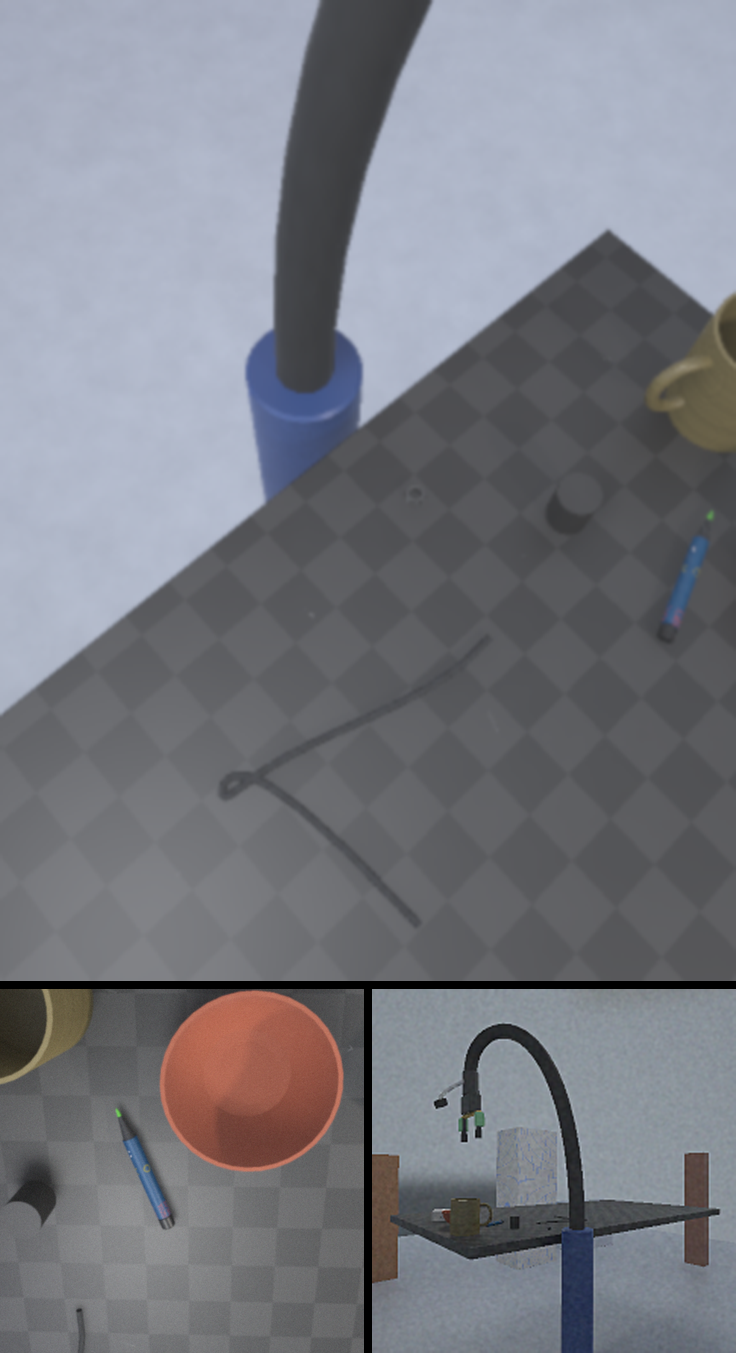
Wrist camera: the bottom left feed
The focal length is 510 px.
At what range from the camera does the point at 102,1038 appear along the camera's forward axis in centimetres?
37.8

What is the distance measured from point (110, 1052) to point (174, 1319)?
0.245 meters

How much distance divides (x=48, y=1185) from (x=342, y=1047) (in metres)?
0.256

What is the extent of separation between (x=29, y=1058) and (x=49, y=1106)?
1.98 inches

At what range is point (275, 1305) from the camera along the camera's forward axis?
457 mm

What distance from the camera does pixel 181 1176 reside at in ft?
1.365

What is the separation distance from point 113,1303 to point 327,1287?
0.191m

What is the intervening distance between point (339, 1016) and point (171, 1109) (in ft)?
0.455

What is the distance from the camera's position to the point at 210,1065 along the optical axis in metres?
0.376

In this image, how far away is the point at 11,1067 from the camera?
32.8 cm

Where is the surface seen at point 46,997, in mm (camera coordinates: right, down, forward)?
(-72, -93, 274)

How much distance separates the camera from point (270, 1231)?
430 mm

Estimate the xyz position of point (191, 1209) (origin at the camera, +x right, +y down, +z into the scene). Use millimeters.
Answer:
(8, 32, 427)

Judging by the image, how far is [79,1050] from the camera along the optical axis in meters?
0.383

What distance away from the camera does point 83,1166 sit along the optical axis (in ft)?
1.371

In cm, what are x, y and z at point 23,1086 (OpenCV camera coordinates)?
(-12.1, -6.5, 39.6)

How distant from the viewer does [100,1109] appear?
39.9 cm
